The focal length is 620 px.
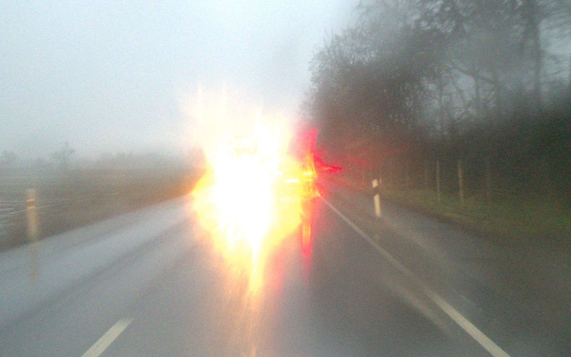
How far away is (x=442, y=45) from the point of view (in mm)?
21978

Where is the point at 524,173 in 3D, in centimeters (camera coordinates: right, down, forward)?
(781, -15, 2019)

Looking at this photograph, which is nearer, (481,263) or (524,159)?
(481,263)

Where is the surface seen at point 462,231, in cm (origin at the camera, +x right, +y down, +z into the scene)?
(493, 141, 1732)

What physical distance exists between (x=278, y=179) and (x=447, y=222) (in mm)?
6599

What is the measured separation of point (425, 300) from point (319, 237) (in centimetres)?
1582

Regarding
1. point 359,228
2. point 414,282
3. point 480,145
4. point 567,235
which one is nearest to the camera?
point 414,282

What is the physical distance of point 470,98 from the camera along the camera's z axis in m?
28.1

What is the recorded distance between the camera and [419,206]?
919 inches

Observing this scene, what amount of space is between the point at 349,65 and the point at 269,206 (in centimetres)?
1660

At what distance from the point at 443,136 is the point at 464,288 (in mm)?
23188

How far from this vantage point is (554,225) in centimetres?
1543

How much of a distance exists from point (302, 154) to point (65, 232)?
9.87 metres

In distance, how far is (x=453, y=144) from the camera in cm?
2764

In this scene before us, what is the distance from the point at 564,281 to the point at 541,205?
9.65 m

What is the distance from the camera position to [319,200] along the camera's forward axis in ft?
74.8

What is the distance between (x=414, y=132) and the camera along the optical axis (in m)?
35.8

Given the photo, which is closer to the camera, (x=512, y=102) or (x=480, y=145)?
(x=512, y=102)

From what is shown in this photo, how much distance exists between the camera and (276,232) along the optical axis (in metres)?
22.8

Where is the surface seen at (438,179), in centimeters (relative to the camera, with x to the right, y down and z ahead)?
(746, 4, 3017)

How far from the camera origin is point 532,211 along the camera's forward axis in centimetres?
1827

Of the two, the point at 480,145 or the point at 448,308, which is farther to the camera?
the point at 480,145

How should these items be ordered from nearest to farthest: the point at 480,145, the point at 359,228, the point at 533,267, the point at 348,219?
the point at 533,267 → the point at 359,228 → the point at 348,219 → the point at 480,145
